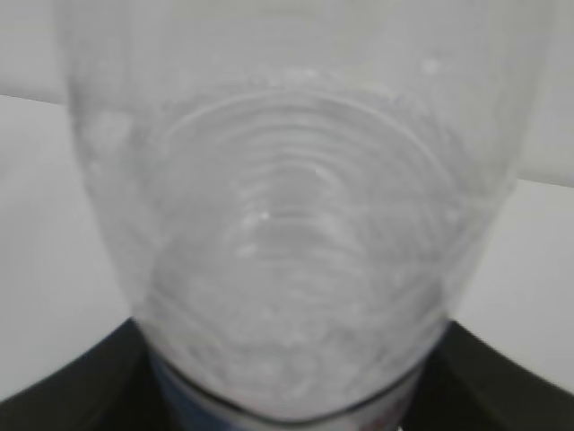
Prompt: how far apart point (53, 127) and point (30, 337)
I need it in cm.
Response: 30.0 cm.

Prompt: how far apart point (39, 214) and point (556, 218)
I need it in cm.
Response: 45.7 cm.

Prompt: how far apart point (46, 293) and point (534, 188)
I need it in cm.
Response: 42.9 cm.

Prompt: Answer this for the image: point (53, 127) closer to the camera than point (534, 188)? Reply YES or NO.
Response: NO.

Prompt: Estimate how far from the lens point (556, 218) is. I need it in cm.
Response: 38.6 cm.

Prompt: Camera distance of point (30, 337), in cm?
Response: 30.1 cm.

